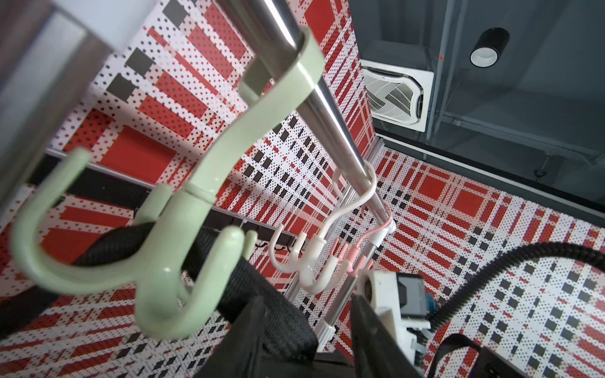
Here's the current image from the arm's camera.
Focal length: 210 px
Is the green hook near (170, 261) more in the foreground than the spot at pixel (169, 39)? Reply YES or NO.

YES

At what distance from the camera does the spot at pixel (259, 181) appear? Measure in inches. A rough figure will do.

18 inches.

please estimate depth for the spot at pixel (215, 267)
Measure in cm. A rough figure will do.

Maybe 8 centimeters.

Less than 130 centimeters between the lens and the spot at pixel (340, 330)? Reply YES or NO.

YES

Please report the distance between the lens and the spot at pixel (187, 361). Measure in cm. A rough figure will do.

I'd say 58 centimeters.

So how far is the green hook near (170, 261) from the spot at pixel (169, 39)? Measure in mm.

Roughly 273 millimeters in a straight line.

